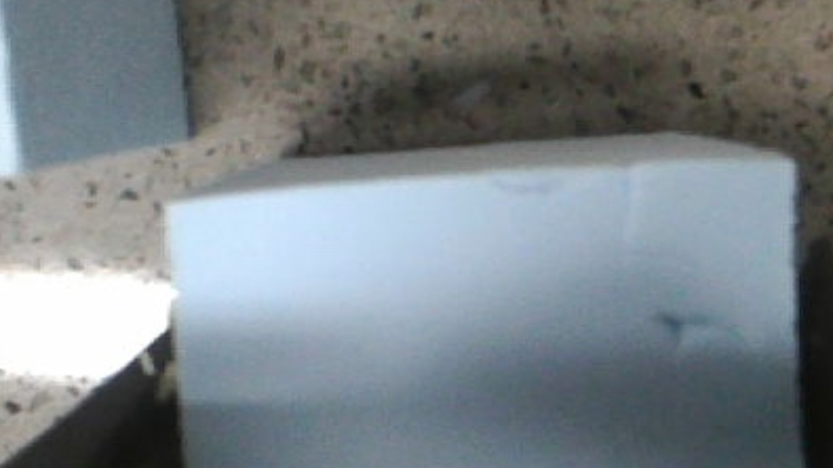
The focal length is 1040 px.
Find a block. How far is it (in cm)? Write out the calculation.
Location: (490, 376)
Edges: (184, 415), (795, 387)
Apparent size = √((795 − 184)² + (415 − 387)²) = 612 px
Physical size ≈ 5.9 cm
Distance from the camera = focal length × physical size ÷ apparent size = 1040 × 5.9 ÷ 612 = 10.0 cm
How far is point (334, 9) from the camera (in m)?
0.16
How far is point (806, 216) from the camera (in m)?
0.16
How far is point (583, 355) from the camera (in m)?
0.10
